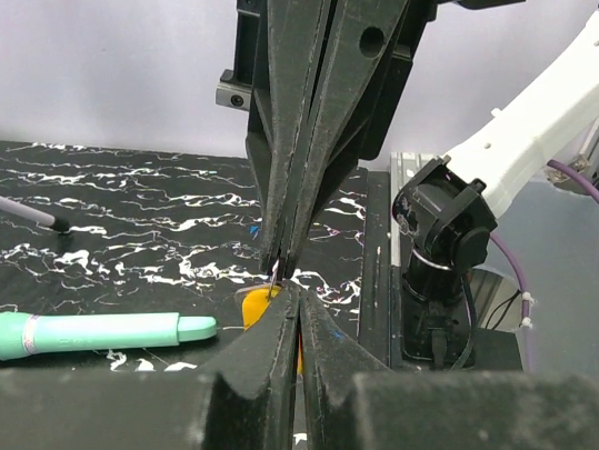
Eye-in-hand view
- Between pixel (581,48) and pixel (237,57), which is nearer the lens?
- It's pixel (237,57).
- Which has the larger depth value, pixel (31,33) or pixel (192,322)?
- Pixel (31,33), it's more distant.
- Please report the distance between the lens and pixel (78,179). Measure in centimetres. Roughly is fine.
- Depth: 66 centimeters.
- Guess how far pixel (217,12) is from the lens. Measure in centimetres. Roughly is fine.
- I'd say 61 centimeters.
